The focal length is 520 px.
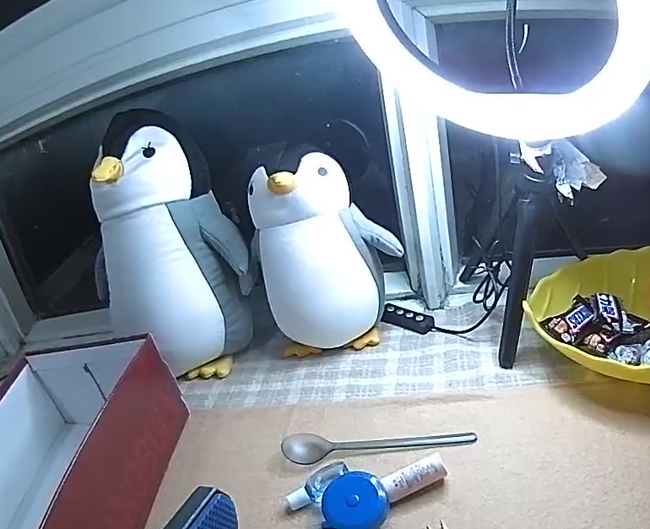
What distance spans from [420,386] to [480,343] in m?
0.08

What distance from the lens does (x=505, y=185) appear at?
493 mm

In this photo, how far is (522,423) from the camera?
15.77 inches

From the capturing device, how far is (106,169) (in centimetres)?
50.5

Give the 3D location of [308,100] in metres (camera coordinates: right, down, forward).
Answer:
(-0.025, -0.182, 0.566)

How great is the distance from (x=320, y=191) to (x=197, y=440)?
0.27 metres

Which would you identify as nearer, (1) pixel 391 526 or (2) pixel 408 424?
(1) pixel 391 526

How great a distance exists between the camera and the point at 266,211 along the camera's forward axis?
51.9 centimetres

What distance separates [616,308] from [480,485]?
223 millimetres

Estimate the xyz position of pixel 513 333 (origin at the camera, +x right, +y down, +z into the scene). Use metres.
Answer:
(0.177, 0.064, 0.465)

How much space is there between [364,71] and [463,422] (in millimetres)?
373

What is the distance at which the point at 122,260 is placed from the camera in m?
0.54

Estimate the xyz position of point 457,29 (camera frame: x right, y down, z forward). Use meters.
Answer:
(0.121, -0.244, 0.486)

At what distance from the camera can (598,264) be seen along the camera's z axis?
0.51 m

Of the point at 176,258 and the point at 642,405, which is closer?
the point at 642,405

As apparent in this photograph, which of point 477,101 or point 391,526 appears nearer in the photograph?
point 391,526

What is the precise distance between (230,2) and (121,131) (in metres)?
0.17

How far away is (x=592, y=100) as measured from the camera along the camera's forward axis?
0.34 m

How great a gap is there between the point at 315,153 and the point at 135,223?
0.20 meters

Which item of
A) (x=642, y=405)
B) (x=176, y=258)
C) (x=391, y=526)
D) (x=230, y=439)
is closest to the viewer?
(x=391, y=526)

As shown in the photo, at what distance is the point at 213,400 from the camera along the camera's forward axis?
21.15 inches

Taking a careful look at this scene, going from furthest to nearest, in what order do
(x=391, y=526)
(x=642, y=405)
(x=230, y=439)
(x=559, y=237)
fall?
(x=559, y=237)
(x=230, y=439)
(x=642, y=405)
(x=391, y=526)

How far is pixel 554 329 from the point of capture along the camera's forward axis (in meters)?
0.45
